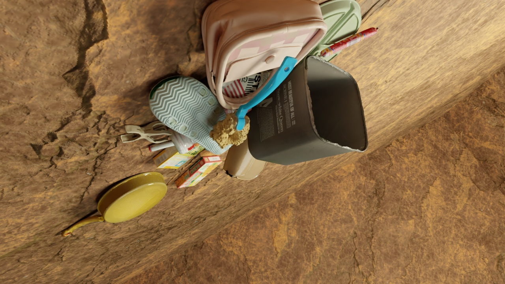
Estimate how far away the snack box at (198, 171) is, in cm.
116.1
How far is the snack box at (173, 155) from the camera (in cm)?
93.8
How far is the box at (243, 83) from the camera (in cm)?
74.5
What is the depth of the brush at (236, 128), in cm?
66.6
